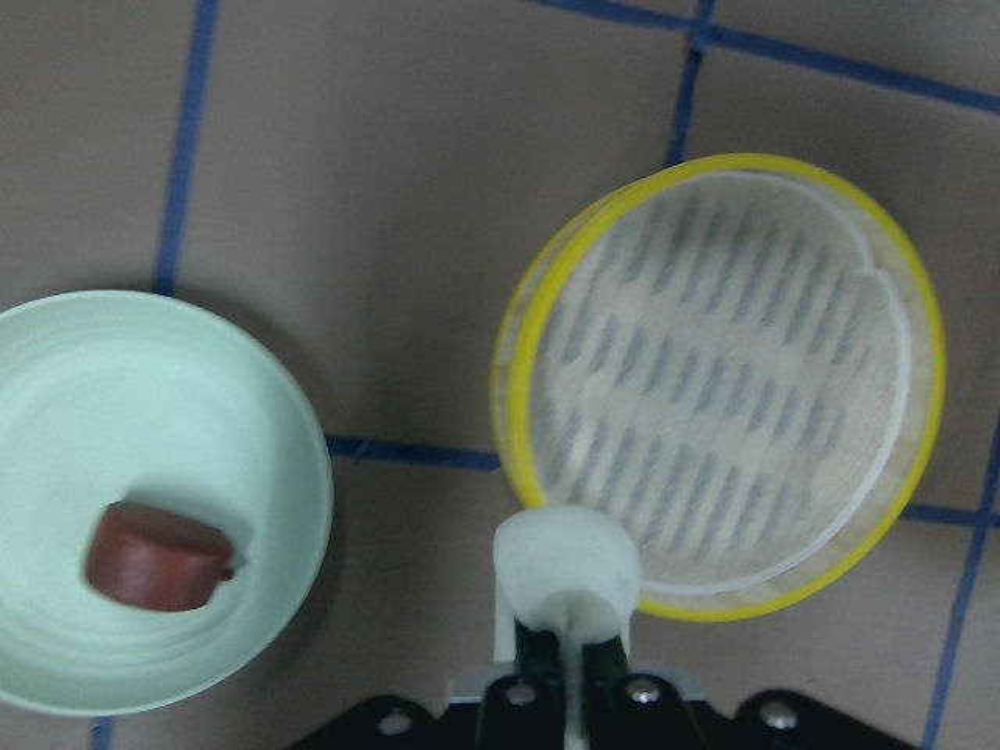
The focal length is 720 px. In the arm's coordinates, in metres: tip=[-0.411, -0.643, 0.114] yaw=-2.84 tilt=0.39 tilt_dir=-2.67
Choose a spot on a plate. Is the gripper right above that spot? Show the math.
Plate: at (136, 397)
Where the gripper would land: (370, 478)
Offset right in the image ≈ -0.103 m
Offset up in the image ≈ 0.043 m
Image right, in the arm's axes = (cos(yaw), sin(yaw)) = (cos(-2.84), sin(-2.84)) = (-0.955, -0.297)
Image up, in the arm's axes = (-sin(yaw), cos(yaw)) = (0.297, -0.955)
Move = offset right × image right + offset up × image up = -0.103 × (-0.955, -0.297) + 0.043 × (0.297, -0.955) = (0.111, -0.010) m
Goal = tip + move = (-0.411, -0.643) + (0.111, -0.010) = (-0.300, -0.653) m
Distance to move = √(0.111² + (-0.010)²) = 0.111 m
Lined up (within 0.02 m)? 0.111 ≥ 0.02, so no
